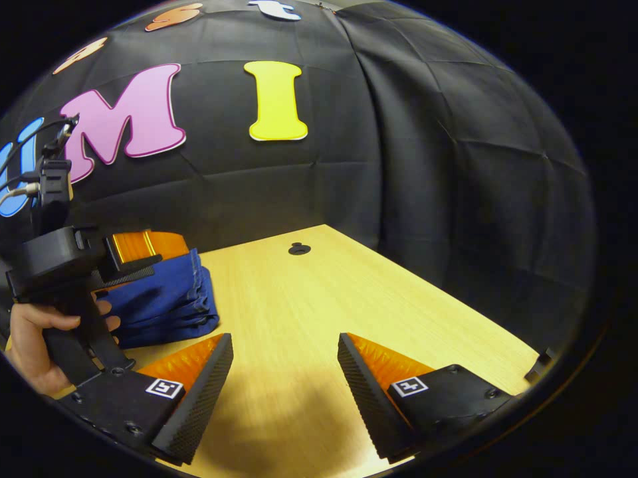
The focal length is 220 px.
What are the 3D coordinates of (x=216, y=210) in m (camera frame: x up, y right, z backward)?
(0.082, -0.250, -0.479)

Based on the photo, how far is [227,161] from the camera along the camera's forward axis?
0.439m

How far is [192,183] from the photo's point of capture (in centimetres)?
41.5

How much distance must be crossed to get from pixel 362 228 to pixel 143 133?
0.741 metres

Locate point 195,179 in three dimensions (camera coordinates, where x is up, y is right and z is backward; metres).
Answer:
(0.162, -0.281, -0.415)

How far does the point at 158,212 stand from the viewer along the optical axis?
39.6cm

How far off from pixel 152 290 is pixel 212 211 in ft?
0.900

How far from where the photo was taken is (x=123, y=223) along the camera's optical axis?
0.350 meters

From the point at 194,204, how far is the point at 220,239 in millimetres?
130

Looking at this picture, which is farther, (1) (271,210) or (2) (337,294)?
(1) (271,210)

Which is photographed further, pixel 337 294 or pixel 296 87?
pixel 296 87

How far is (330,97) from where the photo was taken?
1.640 ft

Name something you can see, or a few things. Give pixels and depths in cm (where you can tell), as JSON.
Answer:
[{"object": "folded jeans", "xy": [164, 301]}, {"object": "pale wooden table", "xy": [317, 299], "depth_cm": 33.1}]

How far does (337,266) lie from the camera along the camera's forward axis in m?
0.426

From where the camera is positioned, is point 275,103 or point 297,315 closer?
point 297,315

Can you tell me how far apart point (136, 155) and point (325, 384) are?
0.584m

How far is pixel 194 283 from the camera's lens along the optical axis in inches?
11.75

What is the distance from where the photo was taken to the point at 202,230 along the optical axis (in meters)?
0.480
